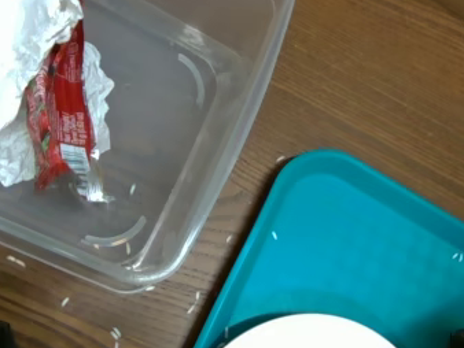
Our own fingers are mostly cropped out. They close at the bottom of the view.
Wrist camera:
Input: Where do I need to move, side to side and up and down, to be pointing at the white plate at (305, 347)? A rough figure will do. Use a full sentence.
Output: Relative to where the gripper currently aims, the white plate at (305, 347) lies 5 centimetres to the right and 15 centimetres down.
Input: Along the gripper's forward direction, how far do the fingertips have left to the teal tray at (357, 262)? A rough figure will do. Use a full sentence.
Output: The gripper's remaining advance to be level with the teal tray is 20 centimetres.
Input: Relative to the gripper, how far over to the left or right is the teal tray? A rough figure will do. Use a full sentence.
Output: I need to move sideways to line up with the teal tray, and the move is 9 centimetres to the right.
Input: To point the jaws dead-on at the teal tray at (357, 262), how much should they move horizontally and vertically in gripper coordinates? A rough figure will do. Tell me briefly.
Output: It's 9 centimetres to the right and 12 centimetres down.
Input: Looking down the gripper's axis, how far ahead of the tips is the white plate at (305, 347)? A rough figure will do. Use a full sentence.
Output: The remaining forward travel before the fingers are even with the white plate at (305, 347) is 14 centimetres.
